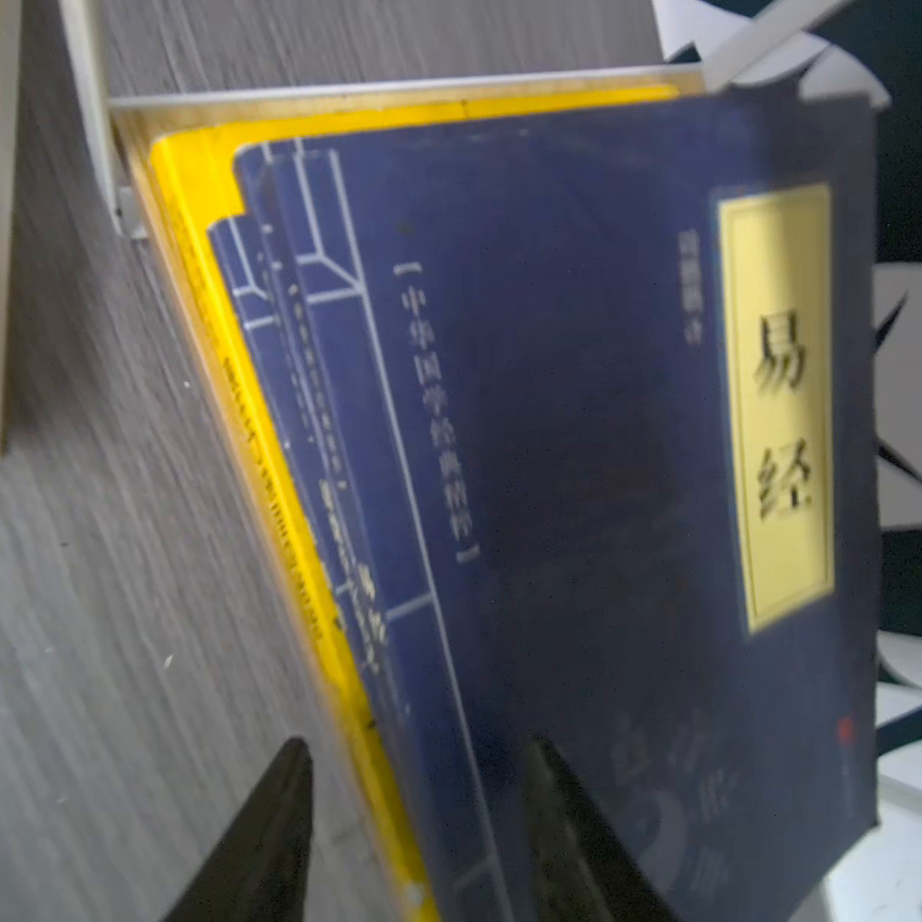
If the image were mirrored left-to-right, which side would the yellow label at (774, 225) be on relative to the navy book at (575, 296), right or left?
left

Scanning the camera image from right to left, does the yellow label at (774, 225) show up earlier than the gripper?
yes

